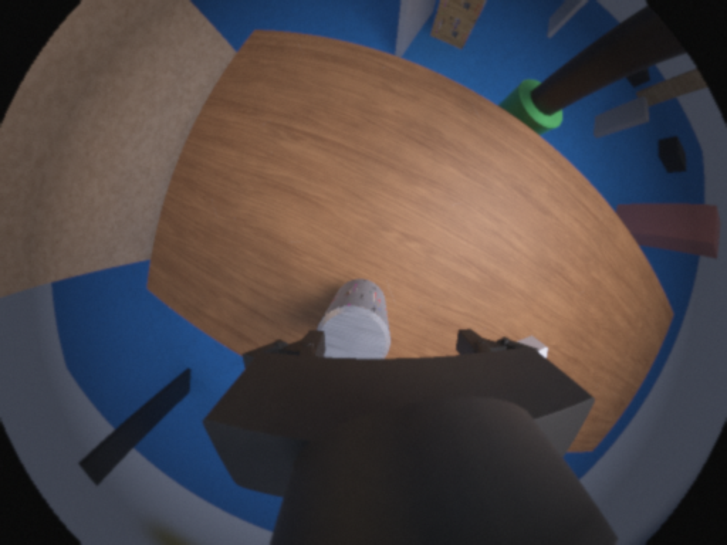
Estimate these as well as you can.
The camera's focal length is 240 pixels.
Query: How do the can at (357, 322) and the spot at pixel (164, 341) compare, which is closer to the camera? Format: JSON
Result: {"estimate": "can at (357, 322)"}
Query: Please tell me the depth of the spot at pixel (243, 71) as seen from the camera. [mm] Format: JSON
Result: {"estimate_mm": 267}
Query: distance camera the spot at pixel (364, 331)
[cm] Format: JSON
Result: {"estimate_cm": 20.1}
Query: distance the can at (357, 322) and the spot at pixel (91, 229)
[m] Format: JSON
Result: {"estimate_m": 0.520}
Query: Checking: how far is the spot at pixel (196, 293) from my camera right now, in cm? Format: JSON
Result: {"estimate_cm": 33.5}
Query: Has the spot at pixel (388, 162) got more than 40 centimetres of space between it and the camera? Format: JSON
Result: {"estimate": false}
